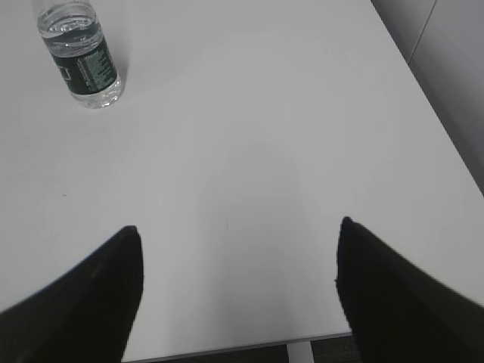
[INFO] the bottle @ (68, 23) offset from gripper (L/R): left by 0.166 m
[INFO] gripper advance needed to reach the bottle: 0.306 m
